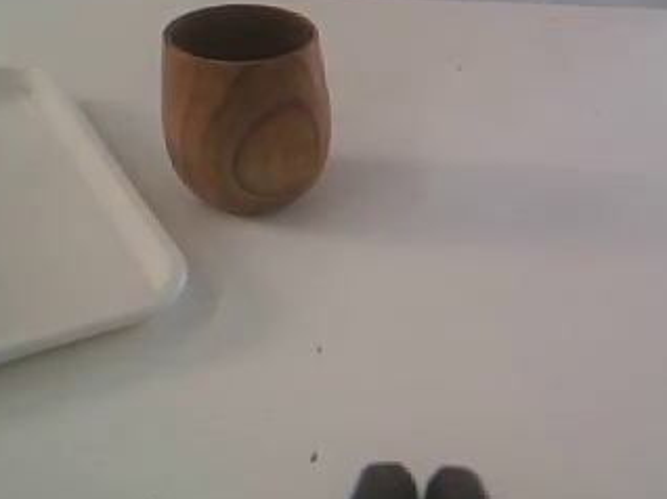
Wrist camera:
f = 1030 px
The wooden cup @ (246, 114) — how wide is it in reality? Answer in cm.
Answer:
My estimate is 7.7 cm.
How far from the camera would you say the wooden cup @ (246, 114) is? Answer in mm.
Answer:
About 466 mm from the camera.
